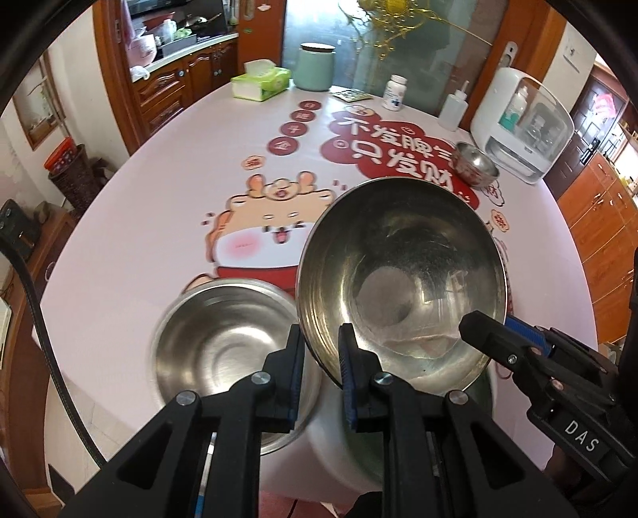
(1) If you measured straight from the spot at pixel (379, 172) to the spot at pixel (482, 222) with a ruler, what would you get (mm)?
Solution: 300
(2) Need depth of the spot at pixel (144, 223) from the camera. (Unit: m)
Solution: 0.28
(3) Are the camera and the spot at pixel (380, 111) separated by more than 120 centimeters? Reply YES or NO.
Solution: NO
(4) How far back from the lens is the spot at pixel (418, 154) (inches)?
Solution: 17
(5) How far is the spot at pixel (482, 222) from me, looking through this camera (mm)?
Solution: 120
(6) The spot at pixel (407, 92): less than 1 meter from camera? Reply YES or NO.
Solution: YES
